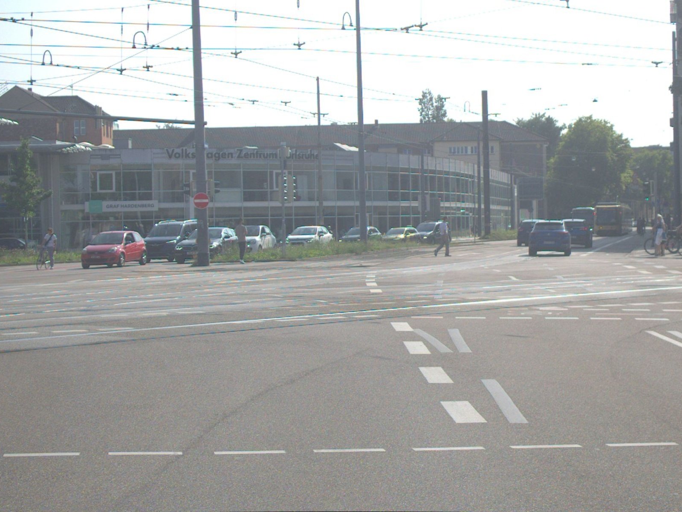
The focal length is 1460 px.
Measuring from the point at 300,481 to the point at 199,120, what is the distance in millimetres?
46359

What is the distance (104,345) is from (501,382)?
19.3 feet

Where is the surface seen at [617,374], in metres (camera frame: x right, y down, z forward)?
(2.89, 1.23, 15.29)

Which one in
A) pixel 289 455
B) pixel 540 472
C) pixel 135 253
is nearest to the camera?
pixel 540 472

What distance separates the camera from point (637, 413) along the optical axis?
12304 millimetres

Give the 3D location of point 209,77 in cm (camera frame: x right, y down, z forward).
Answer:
(-486, -659, 5414)

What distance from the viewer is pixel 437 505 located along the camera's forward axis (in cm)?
821

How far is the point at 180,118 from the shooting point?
54646 mm

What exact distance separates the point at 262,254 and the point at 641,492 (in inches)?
1985

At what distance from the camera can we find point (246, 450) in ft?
33.6

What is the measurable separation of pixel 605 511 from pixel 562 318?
48.2ft

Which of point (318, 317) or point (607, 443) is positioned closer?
point (607, 443)

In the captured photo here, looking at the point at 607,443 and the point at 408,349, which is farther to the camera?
the point at 408,349

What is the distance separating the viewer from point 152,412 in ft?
40.1

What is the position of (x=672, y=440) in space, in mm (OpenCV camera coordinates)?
(2413, 1338, 10649)

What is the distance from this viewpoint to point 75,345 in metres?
18.4

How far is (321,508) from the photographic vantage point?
25.9 feet

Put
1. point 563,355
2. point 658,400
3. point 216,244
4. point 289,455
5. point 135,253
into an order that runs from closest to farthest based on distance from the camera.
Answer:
1. point 289,455
2. point 658,400
3. point 563,355
4. point 216,244
5. point 135,253

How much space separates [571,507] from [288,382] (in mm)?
6683

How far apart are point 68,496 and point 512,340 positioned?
1125 centimetres

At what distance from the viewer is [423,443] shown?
10.5 meters

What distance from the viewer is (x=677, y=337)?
1945 cm

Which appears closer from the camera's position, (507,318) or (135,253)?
(507,318)
